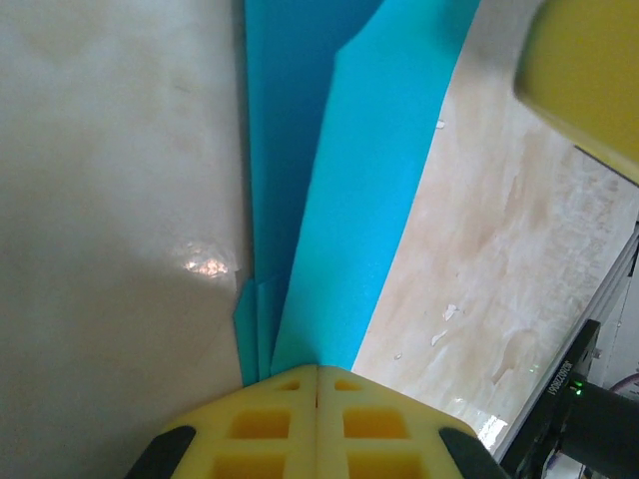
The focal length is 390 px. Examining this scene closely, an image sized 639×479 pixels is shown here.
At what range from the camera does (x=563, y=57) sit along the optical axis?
5.5cm

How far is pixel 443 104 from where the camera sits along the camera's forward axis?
0.106 m

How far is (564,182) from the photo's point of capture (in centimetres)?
20.5

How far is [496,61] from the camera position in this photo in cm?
12.1

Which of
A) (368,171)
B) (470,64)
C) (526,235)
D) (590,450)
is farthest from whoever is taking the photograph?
(590,450)

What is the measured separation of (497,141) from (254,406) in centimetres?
11.8

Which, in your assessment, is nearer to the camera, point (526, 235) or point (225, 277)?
point (225, 277)

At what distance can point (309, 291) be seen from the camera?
82 millimetres

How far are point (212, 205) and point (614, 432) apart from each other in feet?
1.166

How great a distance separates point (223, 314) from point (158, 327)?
0.012 metres

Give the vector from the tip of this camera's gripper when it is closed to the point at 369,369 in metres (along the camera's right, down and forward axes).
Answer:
(0.016, 0.002, 0.019)

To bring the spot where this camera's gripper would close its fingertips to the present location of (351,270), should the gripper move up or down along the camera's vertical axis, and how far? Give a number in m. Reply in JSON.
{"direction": "up", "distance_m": 0.028}

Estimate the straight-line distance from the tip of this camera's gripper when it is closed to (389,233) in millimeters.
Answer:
41

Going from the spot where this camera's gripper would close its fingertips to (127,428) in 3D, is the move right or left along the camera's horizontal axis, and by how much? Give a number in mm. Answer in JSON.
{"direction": "left", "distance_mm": 31}

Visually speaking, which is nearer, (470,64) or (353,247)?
(353,247)

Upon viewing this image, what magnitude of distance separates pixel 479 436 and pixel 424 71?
20.0cm

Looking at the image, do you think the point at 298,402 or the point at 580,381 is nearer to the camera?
the point at 298,402

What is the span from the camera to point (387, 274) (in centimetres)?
10.7

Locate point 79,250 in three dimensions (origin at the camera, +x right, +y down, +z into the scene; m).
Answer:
(-0.032, 0.001, 0.053)

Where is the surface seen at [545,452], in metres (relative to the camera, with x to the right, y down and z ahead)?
(0.183, 0.165, 0.305)

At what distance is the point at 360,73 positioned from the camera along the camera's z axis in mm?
75

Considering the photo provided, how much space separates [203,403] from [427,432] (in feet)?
0.134

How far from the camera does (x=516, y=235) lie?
172 mm

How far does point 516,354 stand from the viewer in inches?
8.68

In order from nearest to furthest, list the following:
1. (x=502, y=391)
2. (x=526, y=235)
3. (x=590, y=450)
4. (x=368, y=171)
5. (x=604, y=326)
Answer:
1. (x=368, y=171)
2. (x=526, y=235)
3. (x=502, y=391)
4. (x=590, y=450)
5. (x=604, y=326)

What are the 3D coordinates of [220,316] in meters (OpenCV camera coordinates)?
(-0.017, 0.013, 0.072)

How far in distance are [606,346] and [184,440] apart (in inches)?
25.64
